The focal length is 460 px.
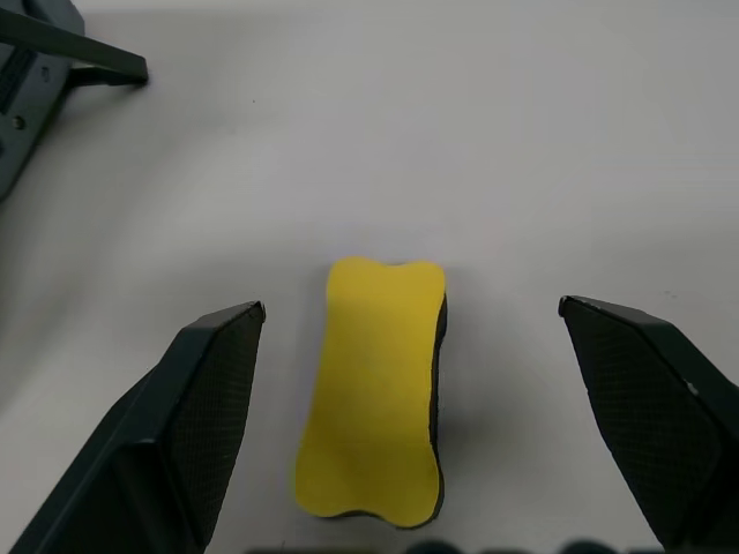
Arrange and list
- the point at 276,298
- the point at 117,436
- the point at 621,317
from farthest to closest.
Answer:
the point at 276,298, the point at 621,317, the point at 117,436

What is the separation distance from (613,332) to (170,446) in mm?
76

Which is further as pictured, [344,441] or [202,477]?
[344,441]

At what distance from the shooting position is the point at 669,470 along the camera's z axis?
68 millimetres

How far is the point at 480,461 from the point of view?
12.5cm

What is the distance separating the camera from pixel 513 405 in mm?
129

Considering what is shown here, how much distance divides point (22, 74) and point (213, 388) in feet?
0.62

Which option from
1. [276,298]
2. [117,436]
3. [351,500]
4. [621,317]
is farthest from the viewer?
[276,298]

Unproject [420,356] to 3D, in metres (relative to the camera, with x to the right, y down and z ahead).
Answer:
(0.016, 0.022, 0.126)

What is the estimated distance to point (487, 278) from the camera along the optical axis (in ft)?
0.50

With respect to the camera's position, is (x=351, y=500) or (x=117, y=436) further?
(x=351, y=500)

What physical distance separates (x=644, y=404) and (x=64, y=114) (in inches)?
9.78

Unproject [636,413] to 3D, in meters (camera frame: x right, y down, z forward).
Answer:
(0.046, 0.023, 0.076)

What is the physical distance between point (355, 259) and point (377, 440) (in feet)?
0.18

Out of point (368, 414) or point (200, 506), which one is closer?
point (200, 506)

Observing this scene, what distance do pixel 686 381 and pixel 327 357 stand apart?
0.280ft

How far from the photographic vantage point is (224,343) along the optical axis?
3.05 inches

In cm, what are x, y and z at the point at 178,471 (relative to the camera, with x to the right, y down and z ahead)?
(-2.5, 2.7, 6.2)

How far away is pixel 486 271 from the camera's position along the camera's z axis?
15.3 cm

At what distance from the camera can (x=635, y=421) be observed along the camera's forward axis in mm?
76

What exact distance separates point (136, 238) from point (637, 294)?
0.18 meters

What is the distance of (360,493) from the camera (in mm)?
112

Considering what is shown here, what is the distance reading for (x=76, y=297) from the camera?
16.2 cm
